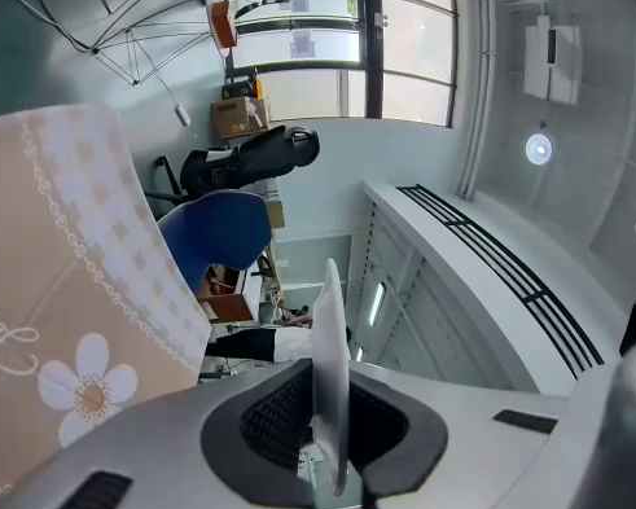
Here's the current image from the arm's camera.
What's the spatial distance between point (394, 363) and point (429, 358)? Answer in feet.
4.2

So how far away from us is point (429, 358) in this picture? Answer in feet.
7.2

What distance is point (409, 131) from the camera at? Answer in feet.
10.1

